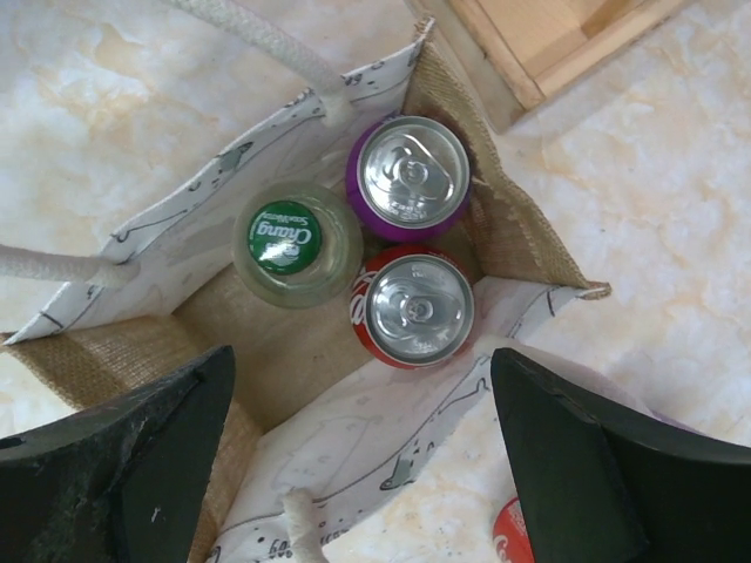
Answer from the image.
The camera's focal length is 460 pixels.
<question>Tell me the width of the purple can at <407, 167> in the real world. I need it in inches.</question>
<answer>It measures about 2.3 inches.</answer>
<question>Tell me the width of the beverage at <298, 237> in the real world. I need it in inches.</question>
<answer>It measures about 2.3 inches.</answer>
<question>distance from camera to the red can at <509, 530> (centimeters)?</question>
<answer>I'd estimate 32.3 centimeters.</answer>
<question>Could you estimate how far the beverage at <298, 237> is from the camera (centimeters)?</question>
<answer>It's 16.4 centimeters away.</answer>
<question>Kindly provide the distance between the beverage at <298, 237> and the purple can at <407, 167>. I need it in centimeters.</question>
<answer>Around 8.2 centimeters.</answer>
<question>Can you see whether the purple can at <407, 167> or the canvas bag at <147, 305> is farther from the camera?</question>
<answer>the canvas bag</answer>
